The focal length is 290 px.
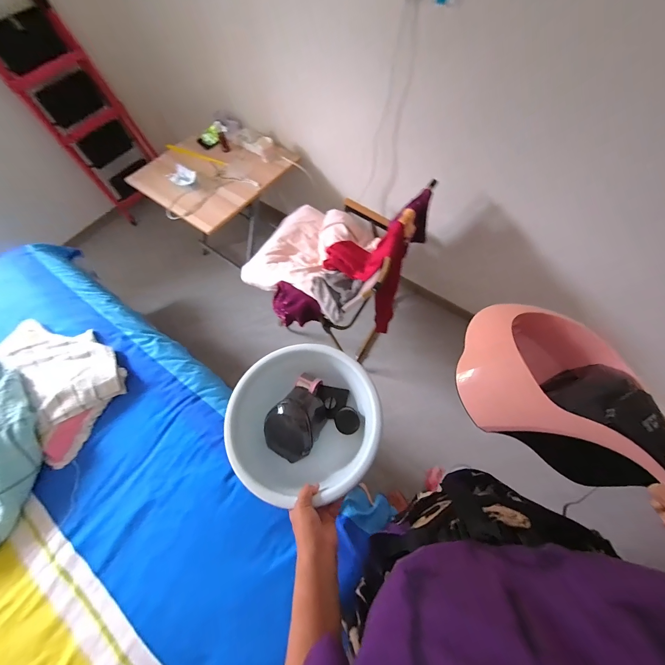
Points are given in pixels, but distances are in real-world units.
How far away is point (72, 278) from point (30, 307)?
6.92 inches

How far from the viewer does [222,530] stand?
72.8 centimetres

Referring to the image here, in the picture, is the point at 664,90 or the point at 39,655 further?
the point at 39,655

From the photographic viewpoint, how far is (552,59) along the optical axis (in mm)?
670

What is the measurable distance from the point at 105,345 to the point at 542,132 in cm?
144.3

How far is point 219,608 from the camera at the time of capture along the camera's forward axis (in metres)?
0.66

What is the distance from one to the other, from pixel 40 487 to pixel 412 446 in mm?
1348

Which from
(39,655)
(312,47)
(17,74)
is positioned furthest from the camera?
(17,74)

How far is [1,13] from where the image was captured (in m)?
1.31

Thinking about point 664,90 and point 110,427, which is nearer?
point 664,90

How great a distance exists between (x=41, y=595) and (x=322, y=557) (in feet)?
2.68

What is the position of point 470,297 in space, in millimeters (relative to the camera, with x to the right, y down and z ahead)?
(658, -166, 1388)

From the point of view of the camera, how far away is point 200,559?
2.289 ft

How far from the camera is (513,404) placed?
344 mm

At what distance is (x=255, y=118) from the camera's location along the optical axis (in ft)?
5.28

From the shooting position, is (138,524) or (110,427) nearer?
(138,524)

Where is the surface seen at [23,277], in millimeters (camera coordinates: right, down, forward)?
(-1219, -218, 1150)

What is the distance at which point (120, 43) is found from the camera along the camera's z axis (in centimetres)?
175.4

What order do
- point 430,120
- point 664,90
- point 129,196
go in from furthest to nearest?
point 129,196
point 430,120
point 664,90

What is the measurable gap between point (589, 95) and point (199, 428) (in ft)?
4.18

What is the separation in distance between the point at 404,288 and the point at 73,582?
65.93 inches

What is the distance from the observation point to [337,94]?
3.930 ft

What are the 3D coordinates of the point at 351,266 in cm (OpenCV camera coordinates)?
(7.5, -25.6, 114.1)
